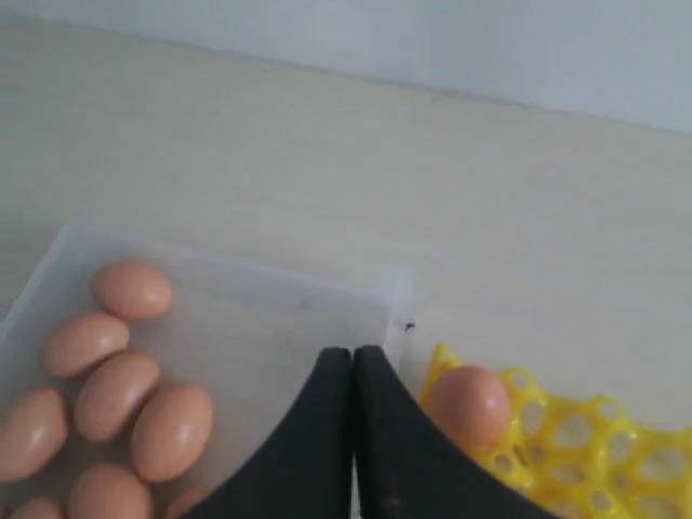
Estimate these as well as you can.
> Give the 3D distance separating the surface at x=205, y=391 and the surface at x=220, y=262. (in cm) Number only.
11
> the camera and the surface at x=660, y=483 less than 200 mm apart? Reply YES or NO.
NO
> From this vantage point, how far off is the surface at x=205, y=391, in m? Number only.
0.32
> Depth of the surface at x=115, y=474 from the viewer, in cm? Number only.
30
